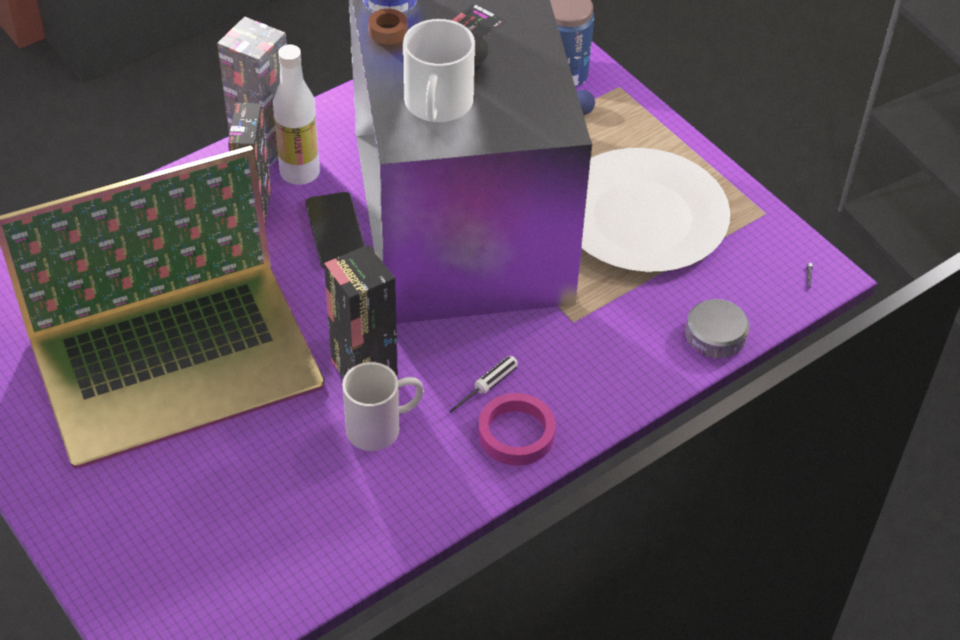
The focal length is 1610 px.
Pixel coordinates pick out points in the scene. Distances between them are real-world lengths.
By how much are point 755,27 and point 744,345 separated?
82.64 inches

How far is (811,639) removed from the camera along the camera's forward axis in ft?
9.255

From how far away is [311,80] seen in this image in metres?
3.963

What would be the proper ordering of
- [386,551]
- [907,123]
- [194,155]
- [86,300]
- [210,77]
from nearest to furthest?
[386,551] → [86,300] → [194,155] → [907,123] → [210,77]

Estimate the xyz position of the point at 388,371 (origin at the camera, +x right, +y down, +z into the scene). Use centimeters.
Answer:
(-11.7, 6.6, 206.3)

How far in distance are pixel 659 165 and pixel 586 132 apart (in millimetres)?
411

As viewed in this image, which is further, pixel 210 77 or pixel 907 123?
pixel 210 77

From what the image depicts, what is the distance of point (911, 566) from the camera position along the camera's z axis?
310.0 centimetres

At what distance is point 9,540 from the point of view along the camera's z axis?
10.145 ft

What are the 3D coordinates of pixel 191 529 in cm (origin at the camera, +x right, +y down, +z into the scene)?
(-36.1, 26.2, 201.3)

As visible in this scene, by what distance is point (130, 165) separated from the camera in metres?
3.758

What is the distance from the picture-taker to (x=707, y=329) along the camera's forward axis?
7.208 feet

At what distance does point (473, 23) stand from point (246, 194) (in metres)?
0.385

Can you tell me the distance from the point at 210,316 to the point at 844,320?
1729 millimetres

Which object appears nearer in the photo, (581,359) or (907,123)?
(581,359)

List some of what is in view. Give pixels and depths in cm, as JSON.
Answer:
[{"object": "screwdriver", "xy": [491, 378], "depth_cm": 215.3}, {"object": "can", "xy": [717, 328], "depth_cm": 219.9}]

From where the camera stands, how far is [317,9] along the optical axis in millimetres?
4140

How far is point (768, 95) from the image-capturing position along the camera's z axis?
13.011 ft
